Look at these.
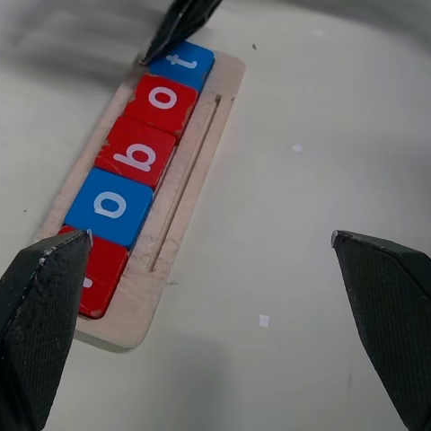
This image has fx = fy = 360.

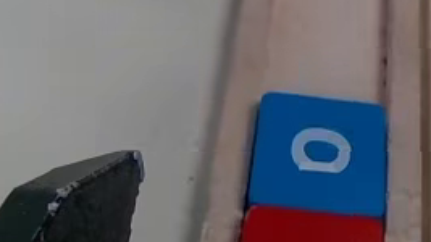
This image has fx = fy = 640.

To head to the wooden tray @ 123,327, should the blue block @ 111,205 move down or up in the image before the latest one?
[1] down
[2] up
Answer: 1
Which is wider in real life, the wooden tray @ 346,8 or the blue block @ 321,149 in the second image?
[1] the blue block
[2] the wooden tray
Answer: 2
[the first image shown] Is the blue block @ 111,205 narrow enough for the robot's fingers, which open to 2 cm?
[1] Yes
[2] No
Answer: 2
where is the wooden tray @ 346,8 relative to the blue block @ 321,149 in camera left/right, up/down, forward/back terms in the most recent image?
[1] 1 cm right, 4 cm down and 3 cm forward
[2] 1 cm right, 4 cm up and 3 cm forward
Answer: 2
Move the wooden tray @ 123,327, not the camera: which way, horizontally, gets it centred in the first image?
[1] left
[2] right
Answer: 2
